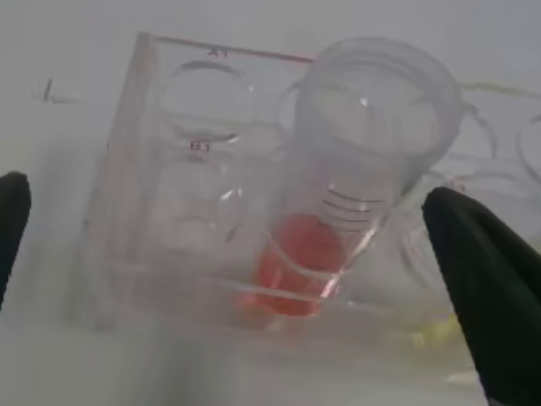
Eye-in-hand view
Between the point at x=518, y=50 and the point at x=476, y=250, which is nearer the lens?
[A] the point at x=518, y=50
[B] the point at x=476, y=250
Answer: [B] the point at x=476, y=250
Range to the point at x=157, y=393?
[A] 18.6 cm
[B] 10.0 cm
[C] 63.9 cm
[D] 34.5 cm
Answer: [A] 18.6 cm
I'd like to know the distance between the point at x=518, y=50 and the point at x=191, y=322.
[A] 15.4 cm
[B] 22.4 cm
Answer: [B] 22.4 cm
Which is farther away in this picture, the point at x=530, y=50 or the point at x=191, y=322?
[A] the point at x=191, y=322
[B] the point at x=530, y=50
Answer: [B] the point at x=530, y=50
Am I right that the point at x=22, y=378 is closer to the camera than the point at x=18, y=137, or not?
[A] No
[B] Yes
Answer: [B] Yes
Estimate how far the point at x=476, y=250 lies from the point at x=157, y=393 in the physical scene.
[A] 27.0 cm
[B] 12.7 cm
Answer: [B] 12.7 cm
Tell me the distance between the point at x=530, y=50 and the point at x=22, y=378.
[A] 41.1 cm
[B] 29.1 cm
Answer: [B] 29.1 cm
